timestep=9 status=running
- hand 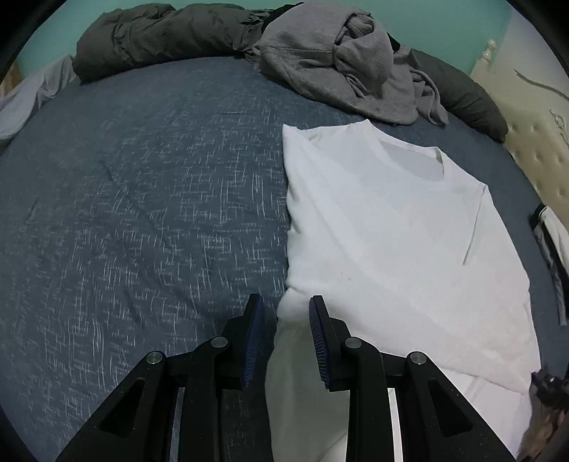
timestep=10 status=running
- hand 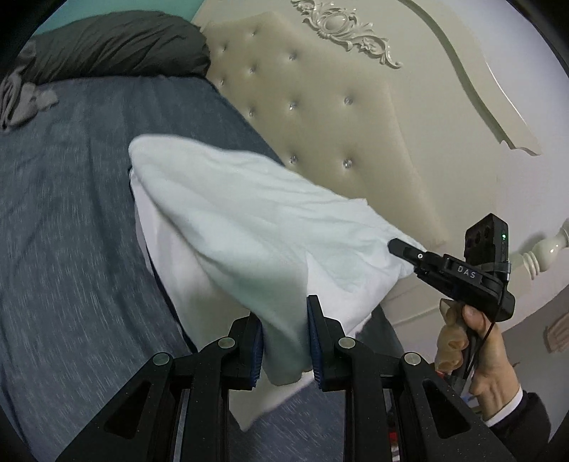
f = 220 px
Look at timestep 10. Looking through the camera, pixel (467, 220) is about 31.5cm away.
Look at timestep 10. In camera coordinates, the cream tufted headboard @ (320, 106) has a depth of 41.1cm.
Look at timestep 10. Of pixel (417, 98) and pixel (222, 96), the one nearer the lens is pixel (417, 98).
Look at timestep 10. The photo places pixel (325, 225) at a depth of 23.6cm.
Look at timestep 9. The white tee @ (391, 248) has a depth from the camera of 17.9cm.
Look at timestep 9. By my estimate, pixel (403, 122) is 36.6cm from the camera.
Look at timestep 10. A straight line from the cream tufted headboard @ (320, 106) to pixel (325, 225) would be 32.9cm long.
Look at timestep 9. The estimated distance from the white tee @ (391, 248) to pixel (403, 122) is 35.7cm.
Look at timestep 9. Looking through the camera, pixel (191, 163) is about 20.2cm away.
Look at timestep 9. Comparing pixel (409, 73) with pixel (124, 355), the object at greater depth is pixel (409, 73).
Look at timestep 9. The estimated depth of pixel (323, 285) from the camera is 15.1cm.
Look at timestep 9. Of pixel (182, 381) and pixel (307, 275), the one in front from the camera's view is pixel (182, 381).
